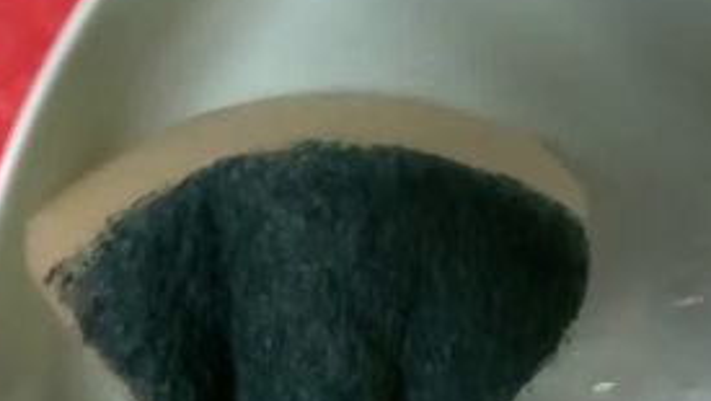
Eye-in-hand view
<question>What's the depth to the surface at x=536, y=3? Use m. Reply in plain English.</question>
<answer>0.11 m, roughly.</answer>
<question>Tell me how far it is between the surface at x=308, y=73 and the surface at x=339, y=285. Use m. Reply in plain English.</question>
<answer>About 0.04 m apart.</answer>
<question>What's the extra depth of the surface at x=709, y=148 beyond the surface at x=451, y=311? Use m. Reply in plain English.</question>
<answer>0.03 m.</answer>
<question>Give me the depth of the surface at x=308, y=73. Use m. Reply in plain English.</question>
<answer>It's 0.10 m away.</answer>
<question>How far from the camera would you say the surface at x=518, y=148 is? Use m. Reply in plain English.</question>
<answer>Maybe 0.11 m.</answer>
